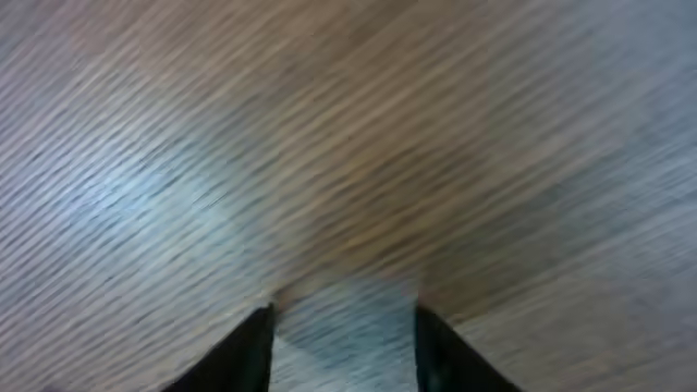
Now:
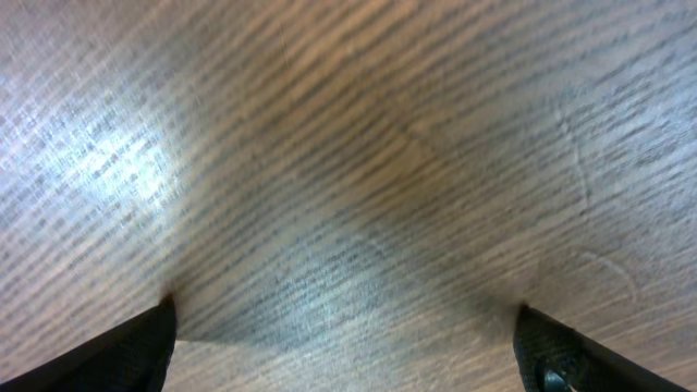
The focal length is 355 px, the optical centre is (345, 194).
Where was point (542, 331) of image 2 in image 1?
on the gripper
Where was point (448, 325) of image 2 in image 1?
out of view
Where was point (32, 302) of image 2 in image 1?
[336, 150]
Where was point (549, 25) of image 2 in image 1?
out of view
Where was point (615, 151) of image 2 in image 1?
out of view
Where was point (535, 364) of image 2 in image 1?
on the gripper
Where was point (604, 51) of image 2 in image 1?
out of view
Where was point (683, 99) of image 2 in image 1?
out of view
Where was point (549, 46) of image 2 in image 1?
out of view
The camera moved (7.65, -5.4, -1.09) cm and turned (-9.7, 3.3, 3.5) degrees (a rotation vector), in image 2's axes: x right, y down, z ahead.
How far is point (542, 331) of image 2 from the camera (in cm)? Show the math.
Same point in image 1: it moves with the camera, so can't triangulate
Estimated depth ≈ 8.2 cm
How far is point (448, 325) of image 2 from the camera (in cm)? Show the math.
Same point in image 1: out of view, so can't triangulate
Estimated depth ≈ 9.6 cm
